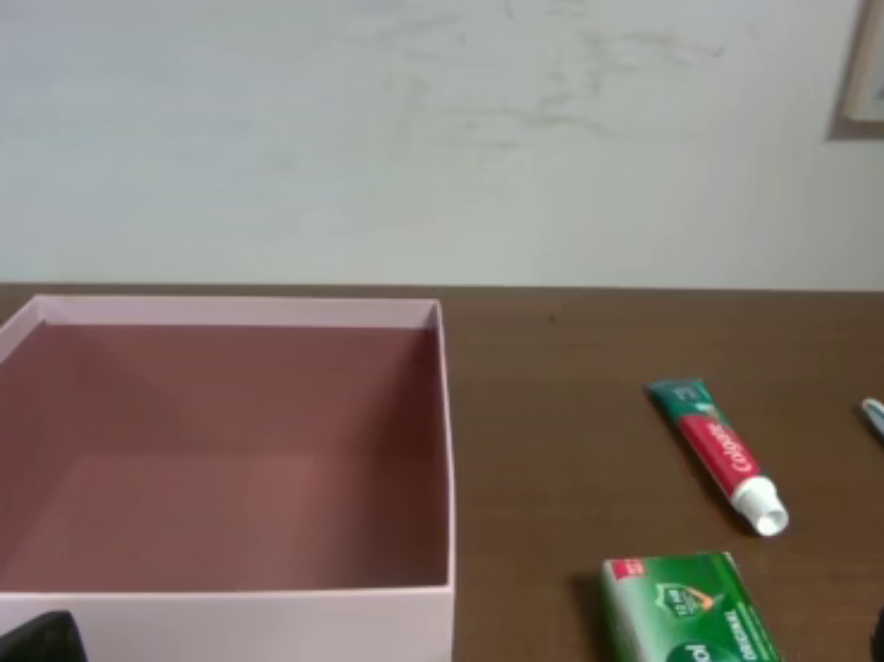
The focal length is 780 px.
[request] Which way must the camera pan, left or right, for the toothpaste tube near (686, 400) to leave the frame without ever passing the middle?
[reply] left
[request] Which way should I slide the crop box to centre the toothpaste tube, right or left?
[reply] right
